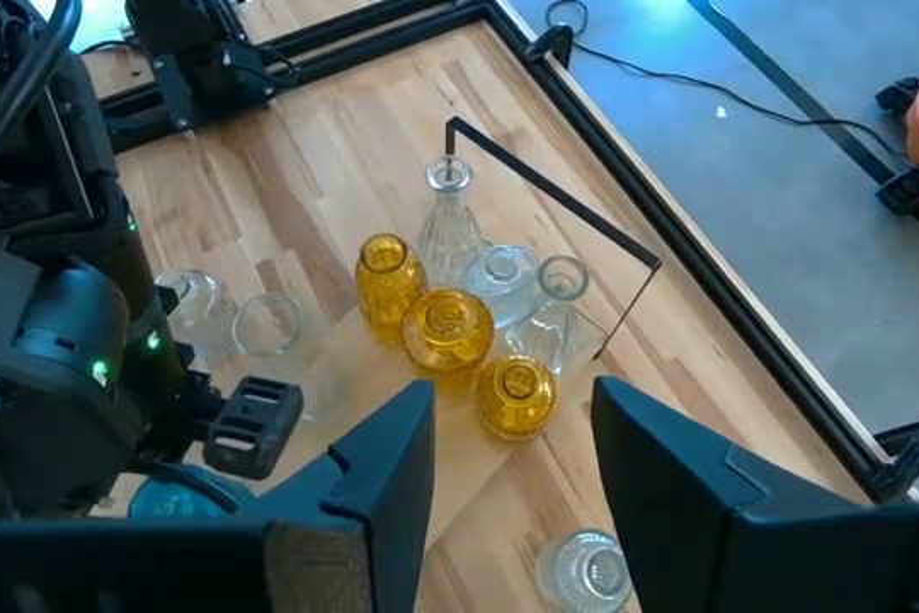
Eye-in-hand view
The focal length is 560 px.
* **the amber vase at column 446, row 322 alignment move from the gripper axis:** Left by 2.4 cm; down by 10.2 cm.
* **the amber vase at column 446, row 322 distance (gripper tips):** 30.8 cm.
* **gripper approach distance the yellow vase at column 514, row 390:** 25.2 cm.
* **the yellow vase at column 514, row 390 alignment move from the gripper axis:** Right by 2.5 cm; down by 13.9 cm.
